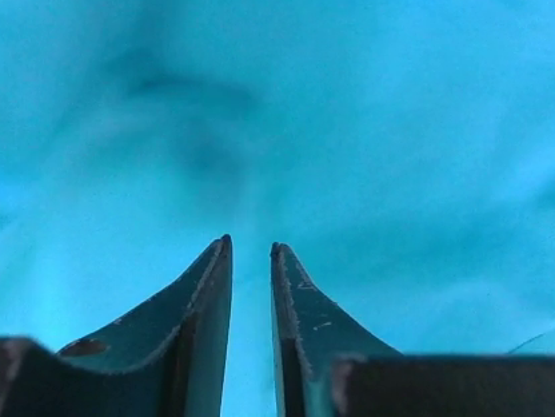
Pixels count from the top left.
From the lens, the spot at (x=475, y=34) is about 19.3cm away.
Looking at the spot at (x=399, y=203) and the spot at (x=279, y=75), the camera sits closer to the spot at (x=279, y=75).
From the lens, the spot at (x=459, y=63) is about 19.6cm away.
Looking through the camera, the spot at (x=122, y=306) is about 20.4cm away.
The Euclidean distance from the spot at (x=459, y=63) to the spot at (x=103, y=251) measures 15.1cm.
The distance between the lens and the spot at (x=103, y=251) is 19.3cm.
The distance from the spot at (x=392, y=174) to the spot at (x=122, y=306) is 11.9cm.
